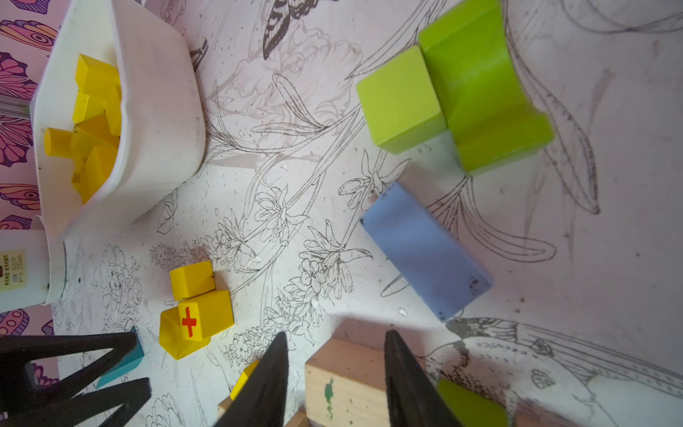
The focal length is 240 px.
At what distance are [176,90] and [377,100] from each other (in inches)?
6.84

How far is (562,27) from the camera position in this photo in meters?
0.10

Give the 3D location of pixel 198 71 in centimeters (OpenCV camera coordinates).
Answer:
(-12.7, -12.0, 22.5)

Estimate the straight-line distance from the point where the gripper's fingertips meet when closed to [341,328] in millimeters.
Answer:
64

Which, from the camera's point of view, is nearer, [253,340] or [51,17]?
[253,340]

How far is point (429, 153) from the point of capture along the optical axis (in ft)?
0.41

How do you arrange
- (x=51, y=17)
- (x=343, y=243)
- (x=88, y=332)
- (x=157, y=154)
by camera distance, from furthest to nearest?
1. (x=51, y=17)
2. (x=88, y=332)
3. (x=157, y=154)
4. (x=343, y=243)

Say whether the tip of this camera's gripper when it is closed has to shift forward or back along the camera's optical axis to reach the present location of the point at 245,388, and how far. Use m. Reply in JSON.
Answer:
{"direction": "back", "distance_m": 0.027}

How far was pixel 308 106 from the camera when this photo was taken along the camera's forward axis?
0.535 feet

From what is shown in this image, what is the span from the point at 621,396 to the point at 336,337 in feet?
0.42

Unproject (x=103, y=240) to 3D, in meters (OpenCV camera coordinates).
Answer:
(-0.344, 0.044, 0.357)

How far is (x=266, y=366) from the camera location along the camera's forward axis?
76 mm

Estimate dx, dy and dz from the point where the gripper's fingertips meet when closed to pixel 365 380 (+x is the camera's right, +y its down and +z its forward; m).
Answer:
(0.014, 0.028, 0.023)

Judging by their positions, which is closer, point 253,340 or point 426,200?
point 426,200

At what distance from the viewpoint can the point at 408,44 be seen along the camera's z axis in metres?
0.13

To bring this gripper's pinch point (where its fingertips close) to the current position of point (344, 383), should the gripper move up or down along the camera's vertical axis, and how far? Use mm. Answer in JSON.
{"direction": "down", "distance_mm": 31}

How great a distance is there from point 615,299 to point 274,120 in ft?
0.65

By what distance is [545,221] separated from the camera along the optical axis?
10.3 centimetres

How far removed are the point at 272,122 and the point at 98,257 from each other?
1.285 ft

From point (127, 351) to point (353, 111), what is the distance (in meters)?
0.27

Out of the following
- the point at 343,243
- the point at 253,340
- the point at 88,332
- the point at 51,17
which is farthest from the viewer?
the point at 51,17

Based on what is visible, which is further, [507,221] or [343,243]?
[343,243]

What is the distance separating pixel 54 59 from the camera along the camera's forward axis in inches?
9.20

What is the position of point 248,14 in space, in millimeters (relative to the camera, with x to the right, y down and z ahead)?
(-68, -143, 190)

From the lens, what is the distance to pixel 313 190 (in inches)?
6.44

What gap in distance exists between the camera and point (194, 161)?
8.07 inches

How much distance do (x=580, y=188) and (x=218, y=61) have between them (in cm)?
25.6
